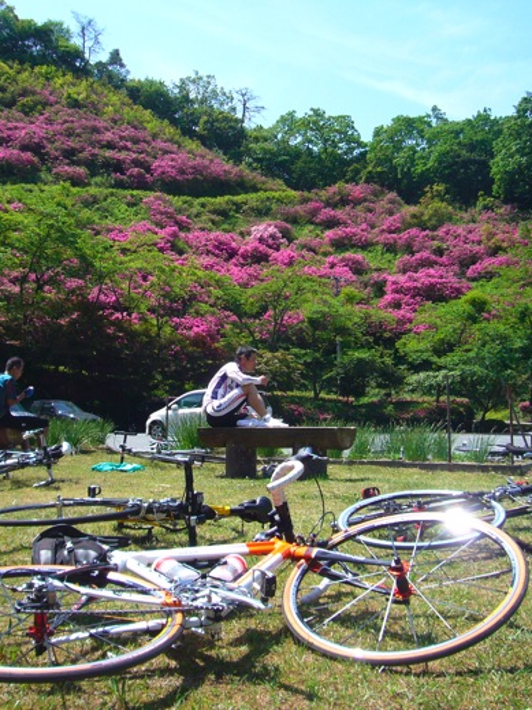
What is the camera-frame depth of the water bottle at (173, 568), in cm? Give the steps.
Edge pixels: (154, 561), (195, 580)
Actual size across the line of sight ≈ 18.0 cm
Size in the image = sqrt((195 - 154)^2 + (580 - 561)^2) = 45 px
Focal length ≈ 710 px
Distance = focal length * actual size / size in the image = 710 * 18.0 / 45 = 284.0 cm
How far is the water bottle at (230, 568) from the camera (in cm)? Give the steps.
Edge pixels: (215, 580), (240, 555)
Actual size across the line of sight ≈ 14.4 cm
Size in the image = sqrt((240 - 215)^2 + (580 - 555)^2) = 35 px
Distance = focal length * actual size / size in the image = 710 * 14.4 / 35 = 292.1 cm
